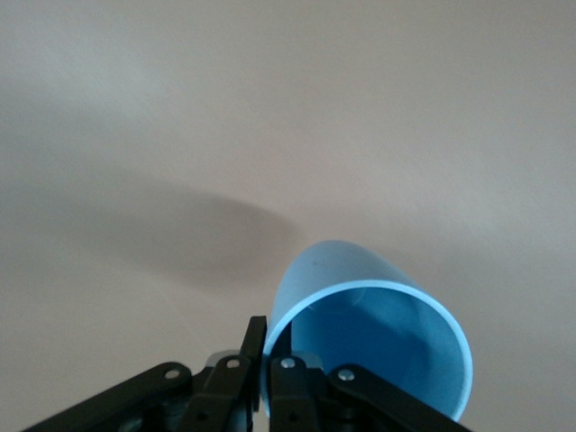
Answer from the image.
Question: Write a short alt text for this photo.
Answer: A light blue cup at the tips of a black gripper against a plain pale surface.

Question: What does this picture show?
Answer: It shows black gripper fingers at the rim of a light blue cup, with a smooth greyish surface and a soft shadow behind it.

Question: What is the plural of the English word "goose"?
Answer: Geese

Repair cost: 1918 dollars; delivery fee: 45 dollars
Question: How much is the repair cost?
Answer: The repair cost is 1918 dollars.

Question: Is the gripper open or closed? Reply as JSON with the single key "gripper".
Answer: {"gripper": "closed"}

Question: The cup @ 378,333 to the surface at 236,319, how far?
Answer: 143 mm

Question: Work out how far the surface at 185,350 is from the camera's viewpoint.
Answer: 303 mm

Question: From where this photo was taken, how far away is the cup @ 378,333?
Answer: 196 mm

